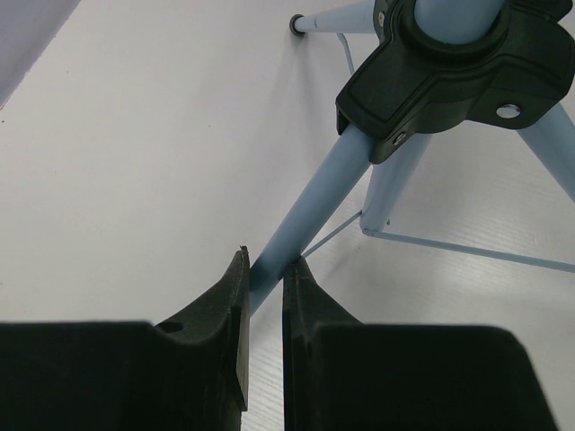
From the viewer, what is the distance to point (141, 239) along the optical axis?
336 mm

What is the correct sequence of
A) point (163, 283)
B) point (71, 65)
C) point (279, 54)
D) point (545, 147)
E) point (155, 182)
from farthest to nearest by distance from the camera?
point (71, 65) → point (279, 54) → point (155, 182) → point (163, 283) → point (545, 147)

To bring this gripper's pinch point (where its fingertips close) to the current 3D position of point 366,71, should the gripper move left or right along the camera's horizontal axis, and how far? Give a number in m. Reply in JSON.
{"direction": "right", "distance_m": 0.027}

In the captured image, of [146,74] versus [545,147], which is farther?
[146,74]

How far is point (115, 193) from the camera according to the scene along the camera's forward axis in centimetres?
35.3

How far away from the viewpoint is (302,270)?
121 millimetres

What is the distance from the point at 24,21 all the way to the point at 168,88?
20.4cm

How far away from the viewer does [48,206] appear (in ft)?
1.174

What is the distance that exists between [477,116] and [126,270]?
0.318m

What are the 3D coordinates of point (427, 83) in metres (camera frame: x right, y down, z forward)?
(0.035, -0.035, 0.089)

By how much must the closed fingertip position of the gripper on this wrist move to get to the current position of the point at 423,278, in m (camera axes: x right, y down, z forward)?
(0.120, 0.031, 0.148)

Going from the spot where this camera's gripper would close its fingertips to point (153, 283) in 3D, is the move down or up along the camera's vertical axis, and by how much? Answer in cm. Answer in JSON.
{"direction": "down", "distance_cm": 4.0}

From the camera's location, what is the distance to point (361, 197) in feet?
1.053

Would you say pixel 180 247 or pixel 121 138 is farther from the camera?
pixel 121 138

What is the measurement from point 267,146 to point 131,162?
0.466 feet

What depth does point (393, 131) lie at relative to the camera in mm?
92

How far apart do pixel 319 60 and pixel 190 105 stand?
0.144 m

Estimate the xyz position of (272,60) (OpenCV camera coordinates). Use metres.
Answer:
(-0.019, -0.172, 0.377)

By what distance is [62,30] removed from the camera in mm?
425

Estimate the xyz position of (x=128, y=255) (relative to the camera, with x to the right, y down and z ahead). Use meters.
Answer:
(-0.154, 0.034, 0.333)

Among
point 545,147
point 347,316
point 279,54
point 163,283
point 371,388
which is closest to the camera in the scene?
point 371,388

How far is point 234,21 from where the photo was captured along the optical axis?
0.399 meters

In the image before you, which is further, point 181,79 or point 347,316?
point 181,79

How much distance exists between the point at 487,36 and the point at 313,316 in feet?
0.265

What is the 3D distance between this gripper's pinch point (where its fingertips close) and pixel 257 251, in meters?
0.173

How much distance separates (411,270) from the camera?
300 millimetres

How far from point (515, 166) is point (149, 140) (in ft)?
1.169
